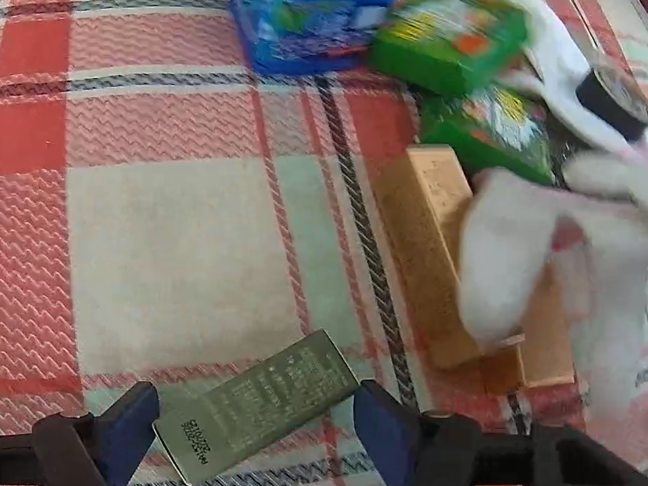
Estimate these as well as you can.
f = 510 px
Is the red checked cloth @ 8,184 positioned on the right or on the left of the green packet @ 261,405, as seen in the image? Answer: left
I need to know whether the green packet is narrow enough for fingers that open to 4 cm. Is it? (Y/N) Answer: Y
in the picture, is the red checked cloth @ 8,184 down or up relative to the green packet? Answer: up
